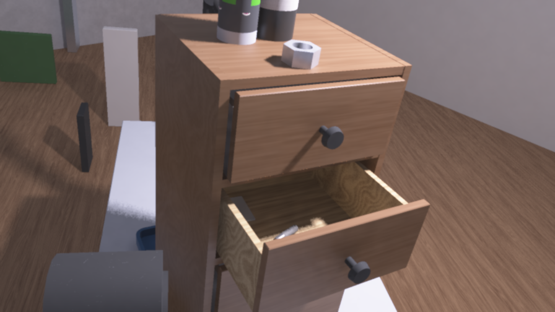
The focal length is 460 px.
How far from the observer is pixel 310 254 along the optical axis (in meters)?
0.51

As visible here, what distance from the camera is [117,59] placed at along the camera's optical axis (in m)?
2.37

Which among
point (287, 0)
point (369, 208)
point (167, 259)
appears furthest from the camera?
point (167, 259)

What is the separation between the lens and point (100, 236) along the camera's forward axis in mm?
1823

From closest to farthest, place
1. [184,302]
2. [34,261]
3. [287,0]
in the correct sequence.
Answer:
1. [287,0]
2. [184,302]
3. [34,261]

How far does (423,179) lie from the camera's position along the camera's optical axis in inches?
99.40

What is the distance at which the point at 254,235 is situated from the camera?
20.17 inches

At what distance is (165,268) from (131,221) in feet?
0.86

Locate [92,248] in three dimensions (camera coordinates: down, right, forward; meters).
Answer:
(0.354, -0.708, 1.761)

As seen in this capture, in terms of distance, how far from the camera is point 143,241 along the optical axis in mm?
974

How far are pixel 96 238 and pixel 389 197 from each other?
1489mm

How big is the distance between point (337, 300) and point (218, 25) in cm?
49.5

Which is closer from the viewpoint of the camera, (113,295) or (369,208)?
(113,295)

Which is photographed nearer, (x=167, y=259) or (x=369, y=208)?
(x=369, y=208)

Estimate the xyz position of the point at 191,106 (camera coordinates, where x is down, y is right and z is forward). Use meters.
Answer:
(-0.059, -0.103, 0.554)

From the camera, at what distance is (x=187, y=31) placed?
0.58 meters

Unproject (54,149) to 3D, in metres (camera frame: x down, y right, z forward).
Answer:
(-0.032, -1.113, 2.293)

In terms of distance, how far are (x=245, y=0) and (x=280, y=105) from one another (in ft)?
0.46

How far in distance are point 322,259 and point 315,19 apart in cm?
39.0

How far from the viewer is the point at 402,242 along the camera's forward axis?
593 millimetres

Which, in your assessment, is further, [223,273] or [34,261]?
[34,261]

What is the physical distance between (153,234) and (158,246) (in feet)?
0.58

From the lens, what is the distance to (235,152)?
508 mm
